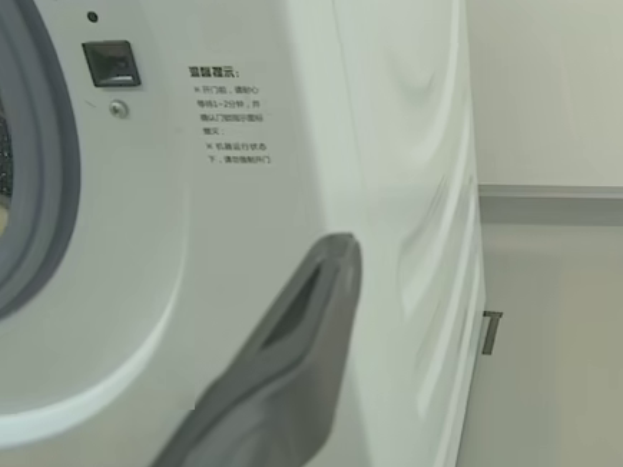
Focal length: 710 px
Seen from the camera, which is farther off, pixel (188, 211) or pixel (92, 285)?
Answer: Pixel (92, 285)
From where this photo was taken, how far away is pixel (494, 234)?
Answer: 107.1 cm
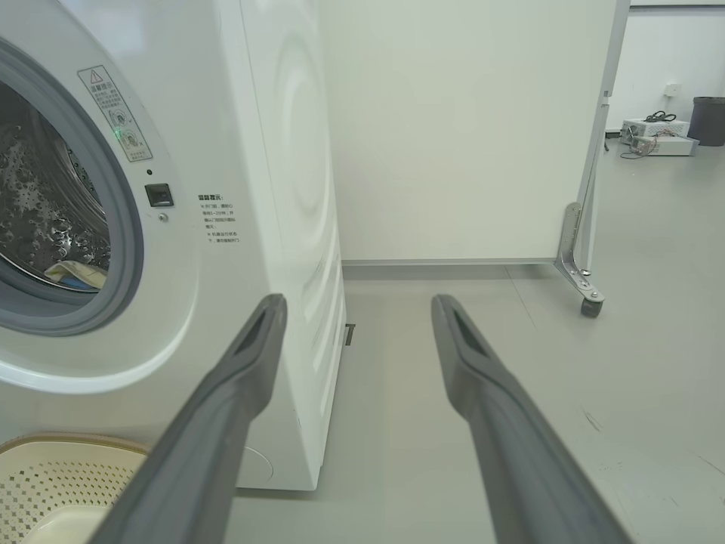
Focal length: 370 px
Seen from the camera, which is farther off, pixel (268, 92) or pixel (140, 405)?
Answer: Pixel (140, 405)
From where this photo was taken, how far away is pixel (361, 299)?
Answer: 105.8 cm
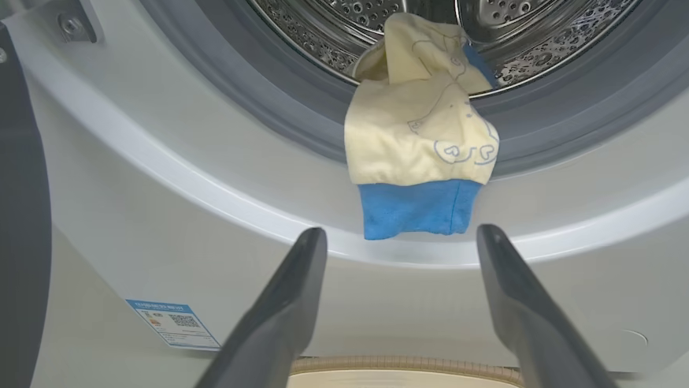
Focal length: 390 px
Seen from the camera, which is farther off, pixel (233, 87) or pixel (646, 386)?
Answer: Pixel (646, 386)
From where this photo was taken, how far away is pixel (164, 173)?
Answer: 26.7 cm
